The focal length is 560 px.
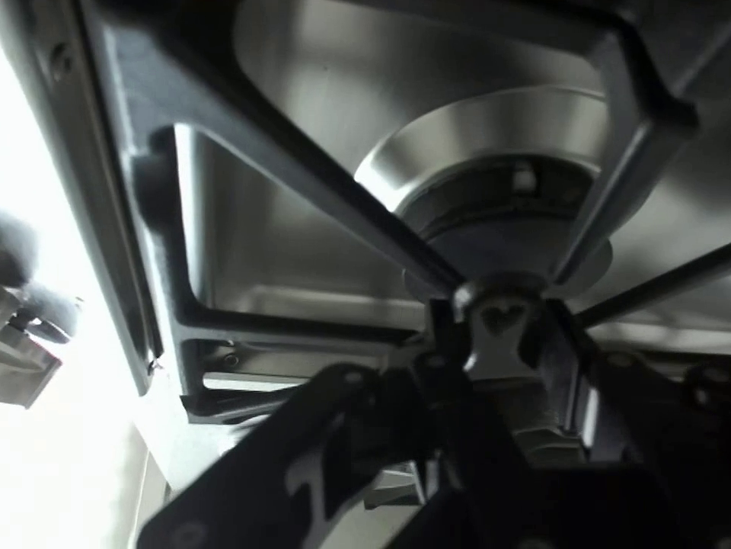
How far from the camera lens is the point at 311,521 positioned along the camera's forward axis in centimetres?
10.0

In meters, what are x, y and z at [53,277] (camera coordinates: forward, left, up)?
(0.201, 0.109, -0.001)

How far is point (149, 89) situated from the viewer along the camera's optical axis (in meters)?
0.10

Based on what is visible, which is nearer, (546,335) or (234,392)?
(546,335)

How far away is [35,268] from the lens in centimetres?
19.8

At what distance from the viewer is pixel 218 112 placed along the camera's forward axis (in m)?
0.10

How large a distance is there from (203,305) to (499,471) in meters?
0.13

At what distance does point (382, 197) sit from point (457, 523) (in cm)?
16.3

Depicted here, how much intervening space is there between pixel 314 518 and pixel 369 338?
10.3 cm

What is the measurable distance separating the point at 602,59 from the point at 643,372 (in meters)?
0.07

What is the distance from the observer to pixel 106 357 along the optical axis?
0.847ft

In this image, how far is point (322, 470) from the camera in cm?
10.4

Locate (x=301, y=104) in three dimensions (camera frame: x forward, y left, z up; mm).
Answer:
(189, 21, 57)

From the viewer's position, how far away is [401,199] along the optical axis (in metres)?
0.23

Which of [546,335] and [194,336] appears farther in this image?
[194,336]

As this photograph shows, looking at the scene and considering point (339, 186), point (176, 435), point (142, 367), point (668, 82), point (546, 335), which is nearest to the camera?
point (668, 82)

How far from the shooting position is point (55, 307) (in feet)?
0.76
